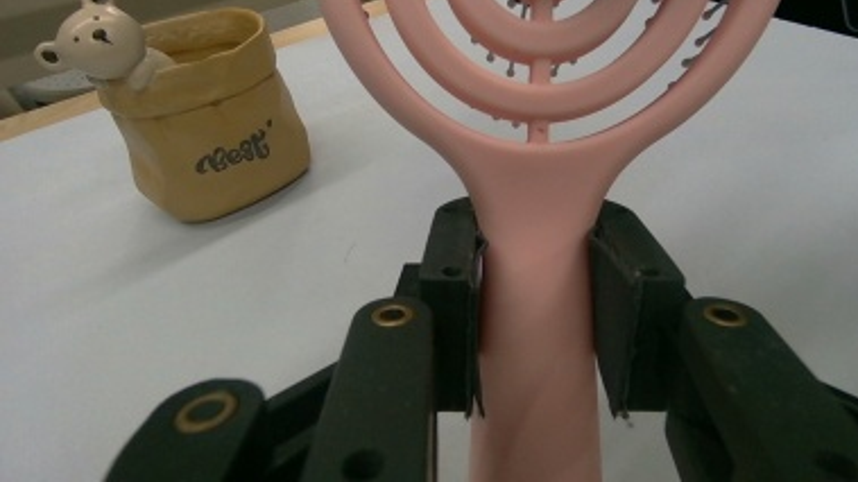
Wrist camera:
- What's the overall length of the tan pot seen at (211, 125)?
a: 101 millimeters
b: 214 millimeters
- a: 101 millimeters
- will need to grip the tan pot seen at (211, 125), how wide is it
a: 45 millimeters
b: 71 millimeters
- b: 71 millimeters
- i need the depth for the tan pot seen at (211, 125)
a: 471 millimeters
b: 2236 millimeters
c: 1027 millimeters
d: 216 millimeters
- d: 216 millimeters
